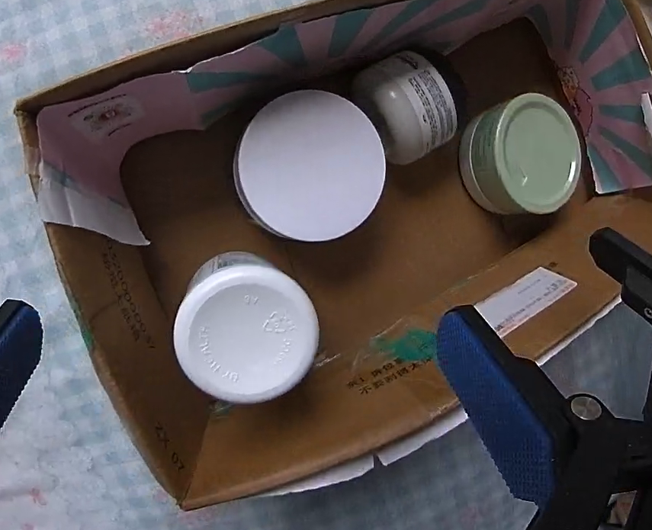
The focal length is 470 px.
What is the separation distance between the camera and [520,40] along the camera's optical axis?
0.920 feet

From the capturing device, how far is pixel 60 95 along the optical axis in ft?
0.47

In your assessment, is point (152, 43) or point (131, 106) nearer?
point (131, 106)

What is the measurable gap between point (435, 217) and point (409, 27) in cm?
11.7

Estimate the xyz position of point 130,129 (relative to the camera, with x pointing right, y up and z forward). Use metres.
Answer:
(-0.094, 0.064, 0.206)

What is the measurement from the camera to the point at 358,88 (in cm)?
23.7

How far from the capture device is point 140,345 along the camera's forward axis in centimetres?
19.0

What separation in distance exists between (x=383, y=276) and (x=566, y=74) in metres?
0.19

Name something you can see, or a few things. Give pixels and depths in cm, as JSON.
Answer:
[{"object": "cardboard box", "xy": [400, 393], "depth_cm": 20.7}, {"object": "white-capped bottle", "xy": [245, 335], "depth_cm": 15.7}]

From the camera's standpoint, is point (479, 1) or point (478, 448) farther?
point (478, 448)

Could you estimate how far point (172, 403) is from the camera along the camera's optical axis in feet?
0.65

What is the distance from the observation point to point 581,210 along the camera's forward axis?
294mm

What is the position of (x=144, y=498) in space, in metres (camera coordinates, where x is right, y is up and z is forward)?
(-0.108, -0.158, 0.264)

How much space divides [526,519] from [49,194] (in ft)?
1.36

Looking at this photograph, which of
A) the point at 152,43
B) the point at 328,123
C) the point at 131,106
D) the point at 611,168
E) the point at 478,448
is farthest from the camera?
the point at 478,448

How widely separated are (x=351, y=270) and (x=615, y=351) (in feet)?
0.81

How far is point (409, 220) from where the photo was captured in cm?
27.8

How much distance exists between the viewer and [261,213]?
203 millimetres
